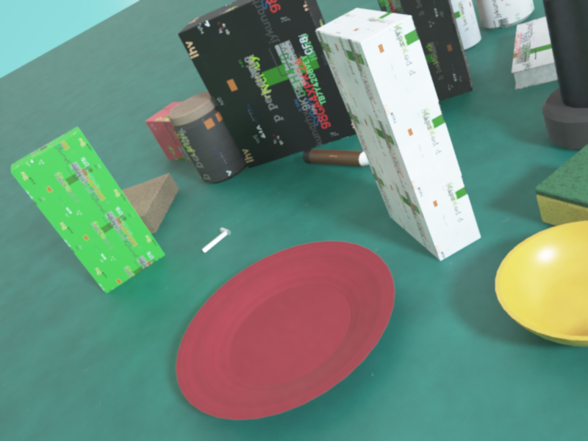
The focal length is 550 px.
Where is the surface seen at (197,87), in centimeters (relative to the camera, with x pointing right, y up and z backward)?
(-23.0, 31.6, -132.2)

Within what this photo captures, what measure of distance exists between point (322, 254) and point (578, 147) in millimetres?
249

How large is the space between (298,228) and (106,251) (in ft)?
0.751

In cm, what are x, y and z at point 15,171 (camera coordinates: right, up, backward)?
(-28.9, 5.1, -57.6)

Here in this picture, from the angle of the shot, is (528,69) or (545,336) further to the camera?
(528,69)

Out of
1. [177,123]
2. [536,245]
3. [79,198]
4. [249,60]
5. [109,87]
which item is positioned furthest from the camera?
[109,87]

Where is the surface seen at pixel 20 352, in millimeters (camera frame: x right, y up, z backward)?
(-311, -150, -631)

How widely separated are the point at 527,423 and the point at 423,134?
204mm

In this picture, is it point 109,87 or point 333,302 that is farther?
point 109,87

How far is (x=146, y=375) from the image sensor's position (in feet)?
1.638

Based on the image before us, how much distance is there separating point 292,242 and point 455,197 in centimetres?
19.6

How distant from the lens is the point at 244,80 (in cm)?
71.2

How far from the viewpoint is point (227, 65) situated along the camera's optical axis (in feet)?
2.309

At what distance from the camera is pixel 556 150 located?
517 millimetres

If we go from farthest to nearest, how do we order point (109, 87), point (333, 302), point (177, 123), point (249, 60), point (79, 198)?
1. point (109, 87)
2. point (177, 123)
3. point (249, 60)
4. point (79, 198)
5. point (333, 302)

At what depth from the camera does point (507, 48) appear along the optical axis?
755 mm

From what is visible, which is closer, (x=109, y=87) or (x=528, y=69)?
(x=528, y=69)

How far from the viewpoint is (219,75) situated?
0.713 metres

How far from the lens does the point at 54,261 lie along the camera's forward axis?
811mm

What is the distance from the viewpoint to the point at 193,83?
4.518 feet

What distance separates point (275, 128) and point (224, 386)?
0.404 metres

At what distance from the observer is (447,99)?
0.703 meters

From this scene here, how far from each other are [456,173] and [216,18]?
1.271 ft
